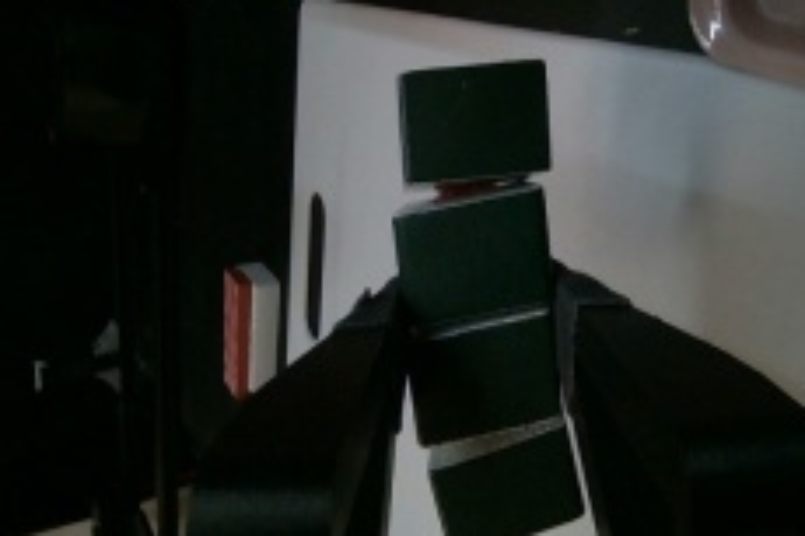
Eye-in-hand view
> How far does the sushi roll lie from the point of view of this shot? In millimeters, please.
roughly 130 mm
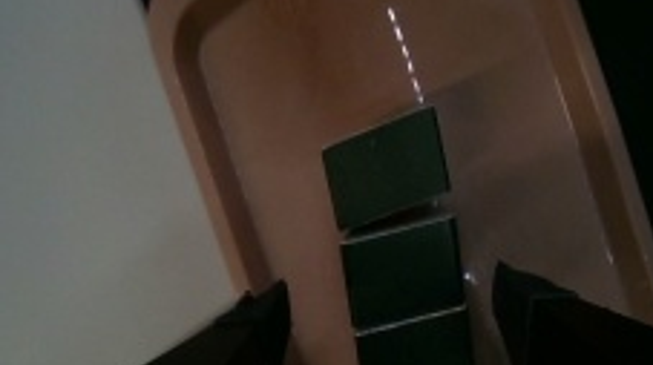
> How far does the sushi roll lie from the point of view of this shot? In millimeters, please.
roughly 148 mm
